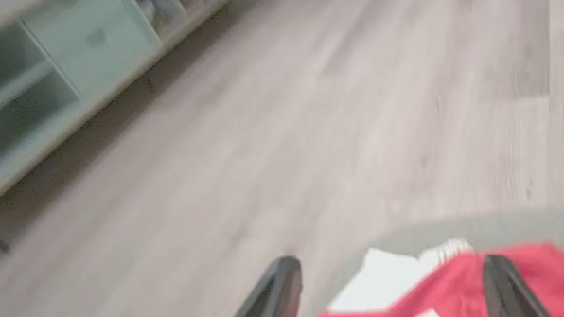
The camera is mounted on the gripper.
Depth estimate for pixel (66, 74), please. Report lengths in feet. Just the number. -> 5.8
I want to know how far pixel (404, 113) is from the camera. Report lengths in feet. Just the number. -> 3.9
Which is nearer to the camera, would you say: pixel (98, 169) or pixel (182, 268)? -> pixel (182, 268)
